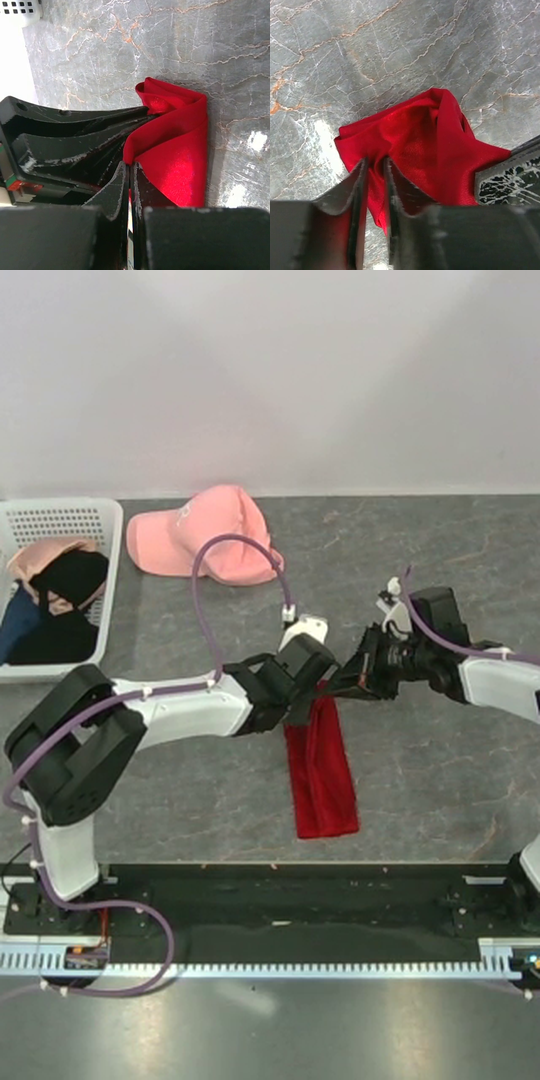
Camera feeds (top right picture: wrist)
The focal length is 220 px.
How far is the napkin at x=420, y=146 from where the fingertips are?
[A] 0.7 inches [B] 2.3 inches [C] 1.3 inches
C
